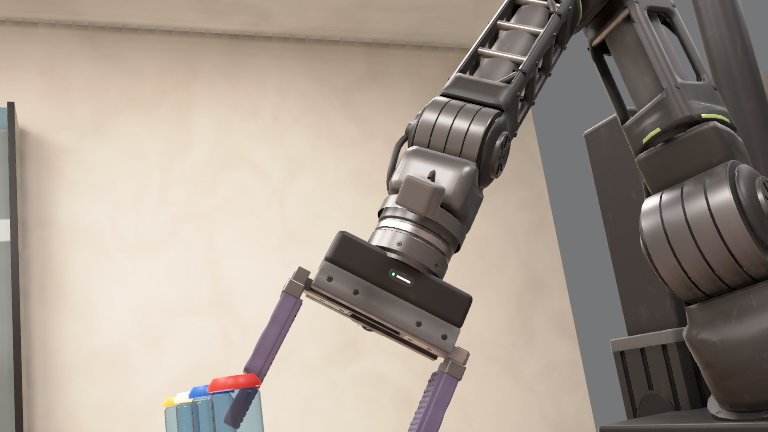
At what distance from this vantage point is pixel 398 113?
171.31 inches

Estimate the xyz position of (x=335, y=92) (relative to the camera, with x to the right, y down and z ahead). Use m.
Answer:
(-0.281, -0.715, 4.228)

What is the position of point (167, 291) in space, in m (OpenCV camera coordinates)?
(-1.059, 0.369, 3.573)

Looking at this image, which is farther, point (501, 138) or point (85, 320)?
point (85, 320)

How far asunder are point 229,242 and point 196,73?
37.26 inches

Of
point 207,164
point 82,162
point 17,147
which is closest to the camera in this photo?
point 17,147

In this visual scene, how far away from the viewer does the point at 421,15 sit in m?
4.18

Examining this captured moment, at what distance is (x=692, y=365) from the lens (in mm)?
844

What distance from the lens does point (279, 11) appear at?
3.92m

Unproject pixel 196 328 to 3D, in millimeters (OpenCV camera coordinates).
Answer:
(-918, 551, 3577)

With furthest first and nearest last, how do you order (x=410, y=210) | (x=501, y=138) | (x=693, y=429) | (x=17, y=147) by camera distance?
(x=17, y=147) > (x=693, y=429) > (x=501, y=138) > (x=410, y=210)

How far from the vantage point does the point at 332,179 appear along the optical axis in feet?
13.36

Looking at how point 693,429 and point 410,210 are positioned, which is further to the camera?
point 693,429

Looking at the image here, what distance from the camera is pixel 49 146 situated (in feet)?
11.63

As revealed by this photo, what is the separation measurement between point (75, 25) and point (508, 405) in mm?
3086

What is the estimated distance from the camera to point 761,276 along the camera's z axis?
2.052ft

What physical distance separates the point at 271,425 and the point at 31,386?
1103mm

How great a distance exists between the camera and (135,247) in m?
3.57

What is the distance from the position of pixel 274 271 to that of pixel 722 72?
312.8cm

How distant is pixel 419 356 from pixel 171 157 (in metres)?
1.69

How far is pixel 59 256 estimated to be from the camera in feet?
11.25

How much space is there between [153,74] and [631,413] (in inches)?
135.84

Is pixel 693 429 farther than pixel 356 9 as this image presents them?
No
